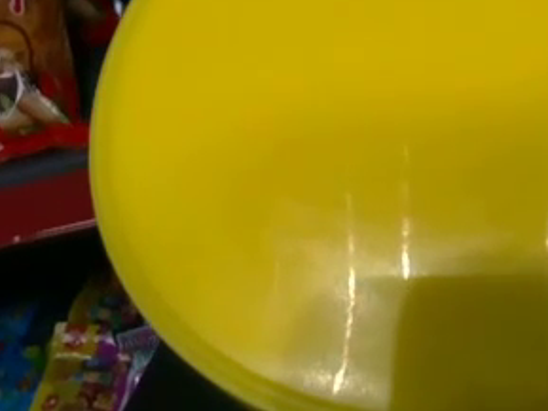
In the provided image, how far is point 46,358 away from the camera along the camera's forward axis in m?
0.850

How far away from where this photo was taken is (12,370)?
86.1 cm

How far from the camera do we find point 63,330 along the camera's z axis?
86.2 centimetres

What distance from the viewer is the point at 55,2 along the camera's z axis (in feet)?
1.640

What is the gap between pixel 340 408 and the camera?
0.185 ft

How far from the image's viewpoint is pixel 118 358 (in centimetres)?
81.5

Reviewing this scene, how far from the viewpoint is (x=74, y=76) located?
527mm

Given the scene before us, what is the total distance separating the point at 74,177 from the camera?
44.1cm

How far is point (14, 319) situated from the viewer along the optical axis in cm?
91.1
